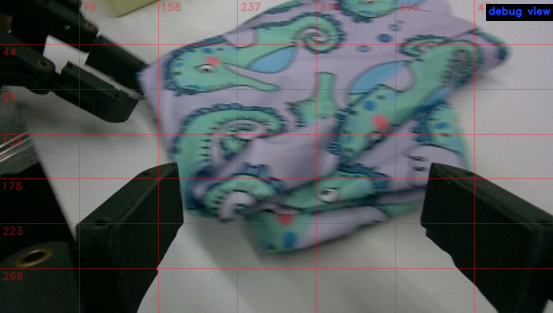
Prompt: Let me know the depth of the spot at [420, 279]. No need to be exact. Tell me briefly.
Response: Close to 12 centimeters.

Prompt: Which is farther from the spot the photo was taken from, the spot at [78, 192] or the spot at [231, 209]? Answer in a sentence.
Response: It's the spot at [78, 192].

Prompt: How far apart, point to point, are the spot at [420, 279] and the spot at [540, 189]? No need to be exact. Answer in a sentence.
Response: My estimate is 8 centimeters.

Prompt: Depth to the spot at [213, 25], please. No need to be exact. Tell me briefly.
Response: 26 centimeters, roughly.

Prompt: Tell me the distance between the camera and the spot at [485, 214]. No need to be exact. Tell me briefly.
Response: Roughly 7 centimeters from the viewpoint.

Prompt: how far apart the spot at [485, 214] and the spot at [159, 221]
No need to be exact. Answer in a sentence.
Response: It's about 8 centimeters.

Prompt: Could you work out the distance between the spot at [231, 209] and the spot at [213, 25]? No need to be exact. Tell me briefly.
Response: Roughly 20 centimeters.

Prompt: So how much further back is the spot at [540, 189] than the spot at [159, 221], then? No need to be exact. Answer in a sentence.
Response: I'd say 7 centimeters.

